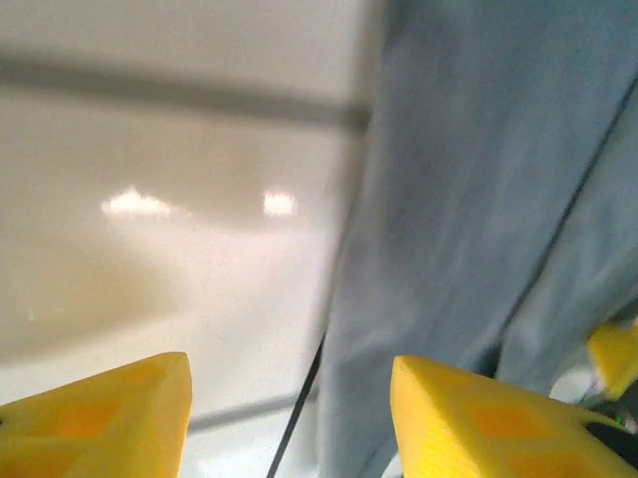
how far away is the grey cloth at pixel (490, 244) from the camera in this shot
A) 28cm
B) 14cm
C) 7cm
B)
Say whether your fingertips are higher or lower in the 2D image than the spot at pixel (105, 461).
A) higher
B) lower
A)
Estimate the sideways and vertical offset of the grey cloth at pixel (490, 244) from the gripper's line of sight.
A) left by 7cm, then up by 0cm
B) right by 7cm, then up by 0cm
B)
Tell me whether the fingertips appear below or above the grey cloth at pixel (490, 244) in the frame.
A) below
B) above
A)
